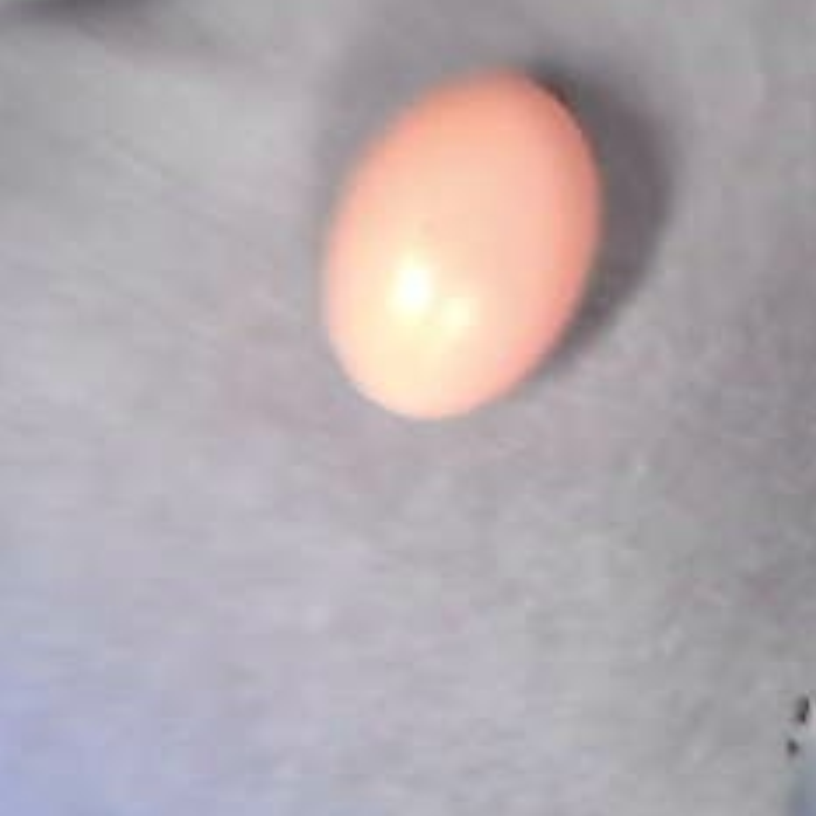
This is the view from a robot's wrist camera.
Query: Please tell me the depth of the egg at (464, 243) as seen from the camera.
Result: 26 cm
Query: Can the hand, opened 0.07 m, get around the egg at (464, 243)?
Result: yes
